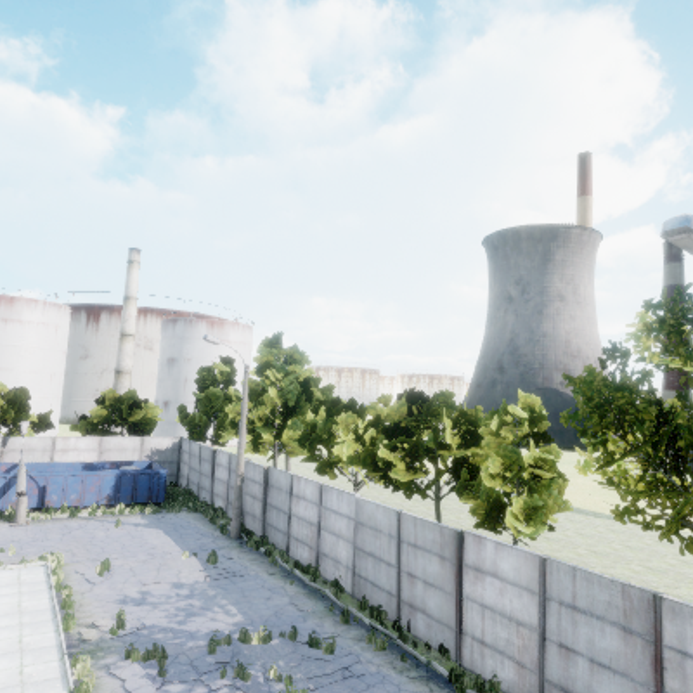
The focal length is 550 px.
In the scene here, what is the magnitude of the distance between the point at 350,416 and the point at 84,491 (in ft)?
57.8

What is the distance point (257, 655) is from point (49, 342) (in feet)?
201

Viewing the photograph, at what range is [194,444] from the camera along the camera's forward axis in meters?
39.9

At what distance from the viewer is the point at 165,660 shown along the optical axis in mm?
15123

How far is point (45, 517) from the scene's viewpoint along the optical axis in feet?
100

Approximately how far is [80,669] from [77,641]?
2313mm

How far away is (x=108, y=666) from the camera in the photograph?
49.3 feet

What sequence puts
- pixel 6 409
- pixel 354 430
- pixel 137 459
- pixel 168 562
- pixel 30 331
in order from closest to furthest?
pixel 168 562 → pixel 354 430 → pixel 6 409 → pixel 137 459 → pixel 30 331

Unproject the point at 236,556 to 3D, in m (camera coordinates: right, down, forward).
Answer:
(-4.98, 9.51, 25.22)

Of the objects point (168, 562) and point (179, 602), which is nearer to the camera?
point (179, 602)

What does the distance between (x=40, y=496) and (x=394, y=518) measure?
23578 mm

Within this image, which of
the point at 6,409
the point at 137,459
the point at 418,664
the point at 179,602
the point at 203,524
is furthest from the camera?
the point at 137,459

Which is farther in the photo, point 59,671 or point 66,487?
point 66,487

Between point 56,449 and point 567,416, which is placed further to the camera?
point 56,449

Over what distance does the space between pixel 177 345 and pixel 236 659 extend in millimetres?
63582

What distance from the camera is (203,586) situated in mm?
21459

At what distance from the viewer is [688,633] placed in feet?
35.9

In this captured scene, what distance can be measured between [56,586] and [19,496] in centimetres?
1186

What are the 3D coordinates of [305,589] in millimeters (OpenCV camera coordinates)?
(-1592, 9422, 21664)

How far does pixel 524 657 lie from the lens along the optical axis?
1424 cm

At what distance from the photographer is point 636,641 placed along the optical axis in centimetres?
1184

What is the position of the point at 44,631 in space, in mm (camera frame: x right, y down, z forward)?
(-9139, 8610, 16886)

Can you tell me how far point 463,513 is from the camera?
38.2m
